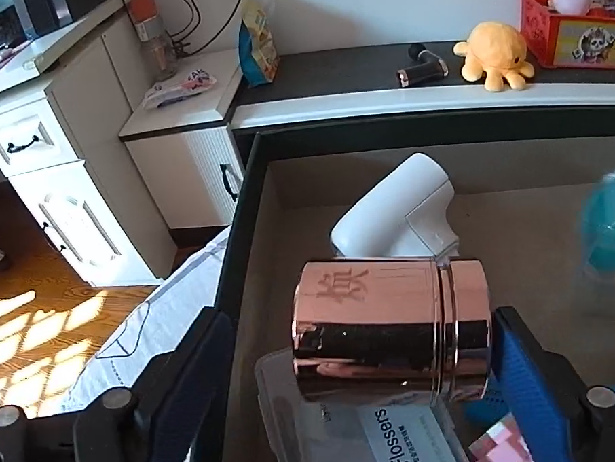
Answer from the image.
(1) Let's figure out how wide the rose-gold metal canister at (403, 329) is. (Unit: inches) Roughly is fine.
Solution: Close to 2 in.
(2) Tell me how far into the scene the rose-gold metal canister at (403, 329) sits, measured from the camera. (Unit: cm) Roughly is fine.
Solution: 10 cm.
